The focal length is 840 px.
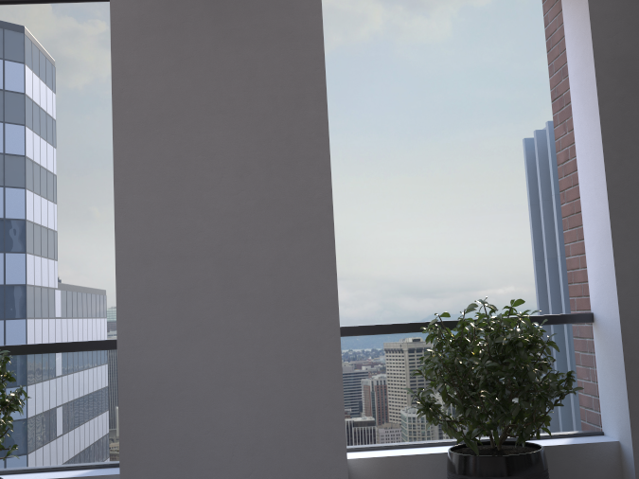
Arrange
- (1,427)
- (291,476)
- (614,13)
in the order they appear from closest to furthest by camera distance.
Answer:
(1,427) < (291,476) < (614,13)

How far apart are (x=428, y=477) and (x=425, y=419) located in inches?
12.2

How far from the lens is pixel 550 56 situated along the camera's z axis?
4.62 metres

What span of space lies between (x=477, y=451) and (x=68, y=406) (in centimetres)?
194

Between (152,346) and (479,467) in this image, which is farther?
(152,346)

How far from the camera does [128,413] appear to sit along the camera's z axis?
12.3 feet

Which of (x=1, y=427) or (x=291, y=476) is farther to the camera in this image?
(x=291, y=476)

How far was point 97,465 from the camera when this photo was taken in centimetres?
405

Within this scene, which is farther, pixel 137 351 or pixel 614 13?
pixel 614 13

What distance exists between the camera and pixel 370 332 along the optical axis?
164 inches

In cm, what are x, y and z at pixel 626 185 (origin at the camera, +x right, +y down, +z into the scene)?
(145, -26, 396)

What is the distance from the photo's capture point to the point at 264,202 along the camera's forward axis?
3.87 m

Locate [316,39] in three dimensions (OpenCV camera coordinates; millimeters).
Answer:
(-14, -951, 3949)

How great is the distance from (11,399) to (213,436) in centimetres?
87

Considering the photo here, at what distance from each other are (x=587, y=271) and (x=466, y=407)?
1.18 meters

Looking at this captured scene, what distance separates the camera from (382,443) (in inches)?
163

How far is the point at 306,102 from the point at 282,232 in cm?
62

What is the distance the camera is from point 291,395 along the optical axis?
380 centimetres

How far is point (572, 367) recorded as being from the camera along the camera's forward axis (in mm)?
4214

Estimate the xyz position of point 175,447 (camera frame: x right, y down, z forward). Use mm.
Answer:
(-634, 914, 3751)

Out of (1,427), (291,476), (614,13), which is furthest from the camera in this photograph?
(614,13)

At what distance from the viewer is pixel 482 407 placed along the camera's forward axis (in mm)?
3581

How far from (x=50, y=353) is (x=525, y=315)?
7.39 ft
